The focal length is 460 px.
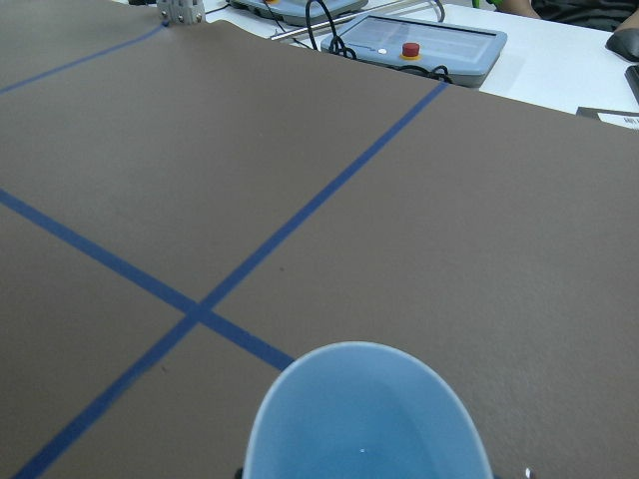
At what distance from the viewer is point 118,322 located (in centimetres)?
27.2

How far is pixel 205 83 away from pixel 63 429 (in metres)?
0.408

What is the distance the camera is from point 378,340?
0.867 ft

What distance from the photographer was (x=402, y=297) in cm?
28.9

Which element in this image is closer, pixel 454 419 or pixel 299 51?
pixel 454 419

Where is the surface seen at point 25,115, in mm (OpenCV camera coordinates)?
(-300, -125, 468)

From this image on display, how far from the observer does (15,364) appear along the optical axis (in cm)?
25.0

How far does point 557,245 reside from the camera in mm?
326

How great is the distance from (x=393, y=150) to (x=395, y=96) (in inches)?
4.46

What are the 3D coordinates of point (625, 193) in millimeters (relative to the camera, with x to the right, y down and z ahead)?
(250, -36, 376)

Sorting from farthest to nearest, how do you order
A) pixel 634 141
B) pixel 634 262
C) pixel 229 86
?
pixel 229 86
pixel 634 141
pixel 634 262

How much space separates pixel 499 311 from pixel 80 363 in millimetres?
244

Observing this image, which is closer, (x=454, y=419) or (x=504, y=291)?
(x=454, y=419)

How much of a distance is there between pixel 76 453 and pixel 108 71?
0.472 m

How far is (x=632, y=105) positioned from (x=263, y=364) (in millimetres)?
756

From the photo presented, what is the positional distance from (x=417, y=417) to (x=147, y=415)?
0.467 ft

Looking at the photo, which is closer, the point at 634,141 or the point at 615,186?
the point at 615,186

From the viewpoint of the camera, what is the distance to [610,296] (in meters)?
0.292

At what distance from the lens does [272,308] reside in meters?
0.281

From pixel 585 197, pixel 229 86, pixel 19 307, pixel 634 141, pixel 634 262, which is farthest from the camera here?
pixel 229 86

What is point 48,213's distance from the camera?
34.9 cm

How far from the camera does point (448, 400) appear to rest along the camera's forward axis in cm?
14.8

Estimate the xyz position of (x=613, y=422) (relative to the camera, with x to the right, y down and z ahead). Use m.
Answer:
(0.147, 0.093, 0.229)
